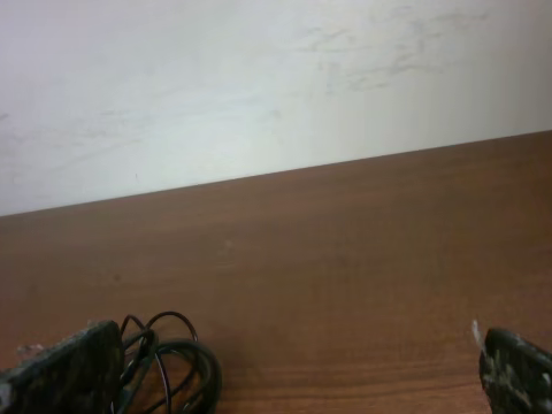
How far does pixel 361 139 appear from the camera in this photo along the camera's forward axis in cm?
60.1

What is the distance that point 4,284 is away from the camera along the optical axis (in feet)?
1.67

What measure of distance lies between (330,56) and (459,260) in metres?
0.35

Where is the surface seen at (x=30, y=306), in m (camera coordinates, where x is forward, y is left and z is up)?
(0.451, 0.283, -0.115)

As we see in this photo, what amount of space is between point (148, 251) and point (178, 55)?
0.957 ft

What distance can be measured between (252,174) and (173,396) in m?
0.41

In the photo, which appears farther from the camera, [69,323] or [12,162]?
[12,162]

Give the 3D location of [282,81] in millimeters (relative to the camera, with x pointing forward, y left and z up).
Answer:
(569, -10, 192)

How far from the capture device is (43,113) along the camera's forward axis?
2.076ft

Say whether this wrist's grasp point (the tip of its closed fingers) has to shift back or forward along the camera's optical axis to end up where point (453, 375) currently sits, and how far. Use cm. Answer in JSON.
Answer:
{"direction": "forward", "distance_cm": 16.0}

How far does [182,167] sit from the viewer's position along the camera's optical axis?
0.66 meters

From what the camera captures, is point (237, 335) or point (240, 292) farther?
point (240, 292)

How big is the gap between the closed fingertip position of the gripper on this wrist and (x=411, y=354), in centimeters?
22.1

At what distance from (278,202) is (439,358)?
32.0cm

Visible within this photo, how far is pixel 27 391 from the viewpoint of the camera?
0.219 ft

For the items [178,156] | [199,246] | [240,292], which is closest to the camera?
[240,292]

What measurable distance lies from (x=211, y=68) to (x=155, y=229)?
0.25 m

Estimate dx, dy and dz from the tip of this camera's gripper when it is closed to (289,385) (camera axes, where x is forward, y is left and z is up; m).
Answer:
(0.185, -0.003, -0.100)

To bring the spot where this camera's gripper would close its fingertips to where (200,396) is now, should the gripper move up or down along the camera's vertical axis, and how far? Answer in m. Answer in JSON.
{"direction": "down", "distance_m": 0.102}

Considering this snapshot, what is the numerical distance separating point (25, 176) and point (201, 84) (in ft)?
1.22

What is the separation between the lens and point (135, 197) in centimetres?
67.8

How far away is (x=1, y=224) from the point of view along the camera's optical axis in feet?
2.29

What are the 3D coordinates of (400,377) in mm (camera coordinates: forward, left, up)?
(263, -90, -123)

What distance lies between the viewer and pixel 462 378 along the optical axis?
250 mm

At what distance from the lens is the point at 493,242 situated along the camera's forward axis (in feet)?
1.20

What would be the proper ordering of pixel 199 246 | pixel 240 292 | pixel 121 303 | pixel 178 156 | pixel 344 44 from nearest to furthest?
pixel 240 292
pixel 121 303
pixel 199 246
pixel 344 44
pixel 178 156

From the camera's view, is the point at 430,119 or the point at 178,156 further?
the point at 178,156
